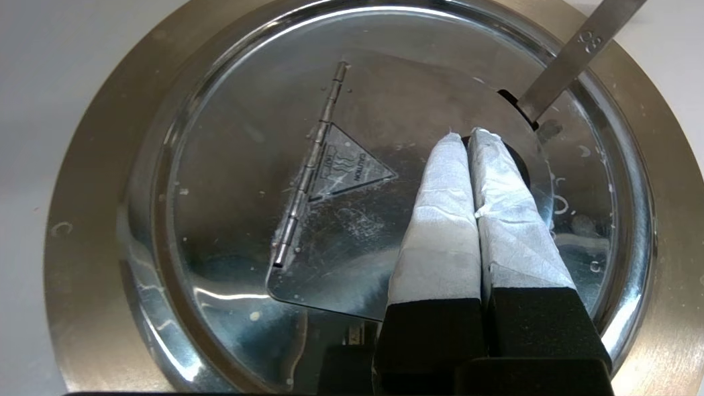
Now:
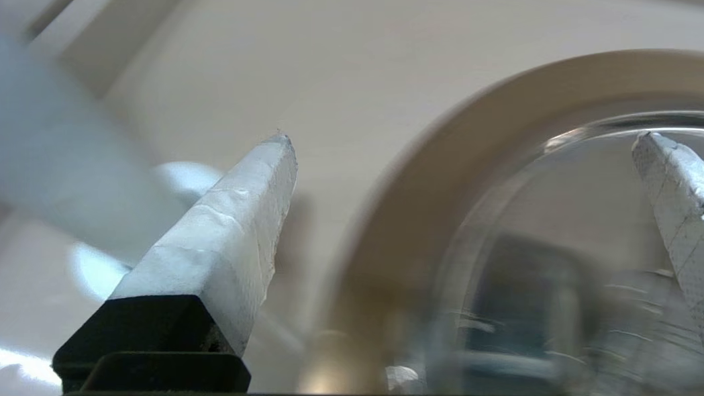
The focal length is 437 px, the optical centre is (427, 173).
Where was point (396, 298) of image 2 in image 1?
[117, 181]
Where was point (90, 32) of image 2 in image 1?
out of view
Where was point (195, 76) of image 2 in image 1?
out of view
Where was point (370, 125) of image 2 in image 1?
[80, 52]
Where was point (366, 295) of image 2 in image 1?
[90, 186]
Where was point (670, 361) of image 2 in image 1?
[343, 176]
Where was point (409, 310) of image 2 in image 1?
[129, 187]
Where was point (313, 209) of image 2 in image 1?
[32, 132]
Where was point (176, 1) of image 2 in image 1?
out of view
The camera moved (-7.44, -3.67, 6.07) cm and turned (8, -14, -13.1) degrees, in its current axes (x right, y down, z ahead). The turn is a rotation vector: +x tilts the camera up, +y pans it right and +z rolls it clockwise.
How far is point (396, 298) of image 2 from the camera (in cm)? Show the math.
Same point in image 1: (117, 181)
Lens distortion: small
Without the rotation = (117, 181) rotated by (-8, 14, 13.1) degrees = (254, 186)
Shift in x = 254 - 396 = -142 px
Pixels from centre = 254 - 427 = -173 px
Depth = (focal length * move right - pixels from centre * move ahead) / shift = (437 * (-7.44) - (-173) * 6.07) / (-142) = (-3251.28 - (-1050.11)) / (-142) = -2201.17 / (-142) = 15.5 cm
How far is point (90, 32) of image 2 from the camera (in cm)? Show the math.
Same point in image 1: out of view, so can't triangulate
Estimated depth ≈ 18.6 cm
